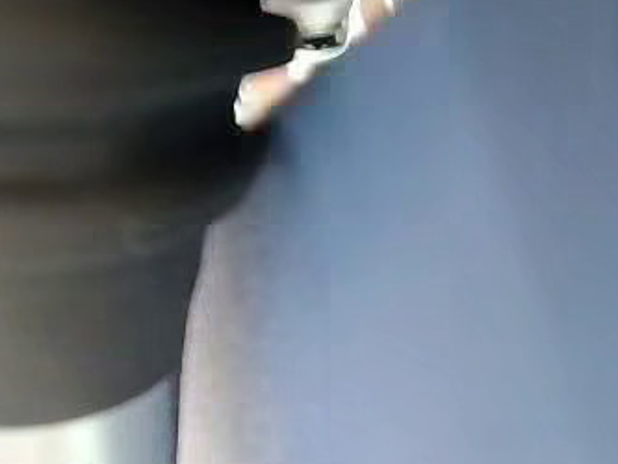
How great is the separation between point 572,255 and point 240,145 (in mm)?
41

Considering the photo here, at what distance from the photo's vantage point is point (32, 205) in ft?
0.204

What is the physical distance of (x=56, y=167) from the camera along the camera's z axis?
6.3 cm

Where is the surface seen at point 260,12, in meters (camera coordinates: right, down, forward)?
(-0.005, -0.024, 0.072)

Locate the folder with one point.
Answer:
[591,353]

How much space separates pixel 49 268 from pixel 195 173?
0.020m

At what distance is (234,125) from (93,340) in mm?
32

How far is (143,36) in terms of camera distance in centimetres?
6.1

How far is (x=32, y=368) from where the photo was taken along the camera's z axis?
0.069 meters

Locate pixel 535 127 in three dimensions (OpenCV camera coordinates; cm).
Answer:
(2.7, -1.2, 7.4)

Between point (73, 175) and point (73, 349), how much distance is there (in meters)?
0.021

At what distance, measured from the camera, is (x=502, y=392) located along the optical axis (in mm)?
80

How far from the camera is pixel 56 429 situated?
0.073 metres

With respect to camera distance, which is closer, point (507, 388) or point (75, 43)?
point (75, 43)

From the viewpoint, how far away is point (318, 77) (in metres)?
0.094

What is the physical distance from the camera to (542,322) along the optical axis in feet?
0.214
